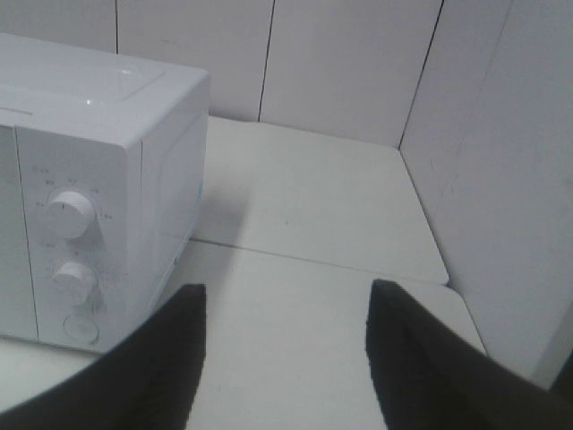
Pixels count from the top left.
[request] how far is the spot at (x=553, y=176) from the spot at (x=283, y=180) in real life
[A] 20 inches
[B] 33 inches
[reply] A
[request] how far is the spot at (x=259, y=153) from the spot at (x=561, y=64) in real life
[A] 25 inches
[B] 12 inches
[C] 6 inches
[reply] A
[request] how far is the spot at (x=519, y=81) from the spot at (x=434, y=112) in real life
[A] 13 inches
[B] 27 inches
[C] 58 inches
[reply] A
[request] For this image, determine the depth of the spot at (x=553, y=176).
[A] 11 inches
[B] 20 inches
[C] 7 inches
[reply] B
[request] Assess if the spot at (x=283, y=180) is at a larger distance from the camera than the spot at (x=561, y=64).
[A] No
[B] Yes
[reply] B
